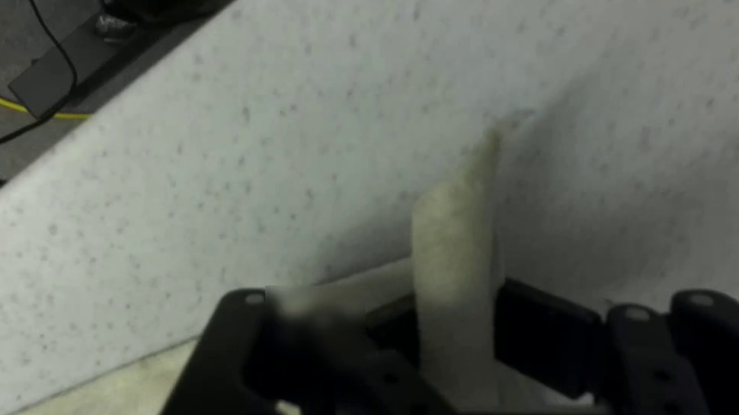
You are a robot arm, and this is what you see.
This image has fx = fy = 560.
Question: Please verify whether the lens is less than 7.1 cm from point 461,25. Reply YES or NO.
Answer: NO

Question: what depth is point 574,97 at
Tell me briefly.
Answer: The picture puts point 574,97 at a depth of 16 cm.

Question: Between point 16,192 and point 541,183, what's the distance? Tell me briefly.
Answer: The distance from point 16,192 to point 541,183 is 15 cm.

